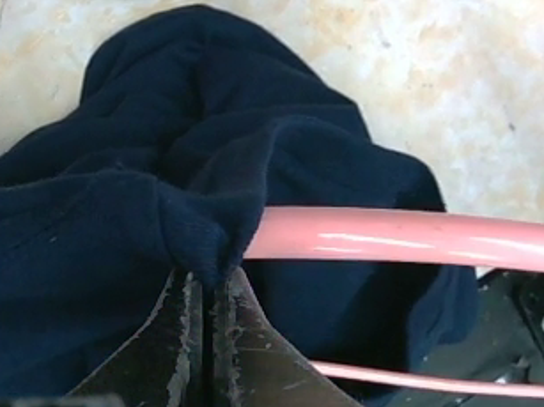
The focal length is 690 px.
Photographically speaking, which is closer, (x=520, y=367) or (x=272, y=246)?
(x=272, y=246)

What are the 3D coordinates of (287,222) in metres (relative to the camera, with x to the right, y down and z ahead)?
(0.003, 0.004, 0.150)

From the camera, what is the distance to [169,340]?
0.329ft

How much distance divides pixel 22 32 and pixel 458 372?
36.6 cm

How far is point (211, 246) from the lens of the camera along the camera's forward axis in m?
0.131

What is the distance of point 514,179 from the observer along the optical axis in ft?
1.753

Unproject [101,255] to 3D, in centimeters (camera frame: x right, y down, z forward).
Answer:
(-3.7, 1.1, 14.8)

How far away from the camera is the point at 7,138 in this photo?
393 millimetres

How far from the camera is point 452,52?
524mm

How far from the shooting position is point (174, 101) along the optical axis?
1.283ft

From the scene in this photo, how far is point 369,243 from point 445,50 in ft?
1.311

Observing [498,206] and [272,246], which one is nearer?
[272,246]

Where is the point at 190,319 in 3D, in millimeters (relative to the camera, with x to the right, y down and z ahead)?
(-13, 19, 110)

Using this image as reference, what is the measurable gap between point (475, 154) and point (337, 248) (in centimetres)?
39.5

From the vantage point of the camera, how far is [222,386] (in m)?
0.086

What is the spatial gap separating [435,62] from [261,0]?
14.0 centimetres

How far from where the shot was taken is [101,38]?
421 mm

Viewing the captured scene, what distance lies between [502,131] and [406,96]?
0.280ft

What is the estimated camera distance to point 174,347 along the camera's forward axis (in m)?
0.097

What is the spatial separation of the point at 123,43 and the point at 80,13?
0.036 m
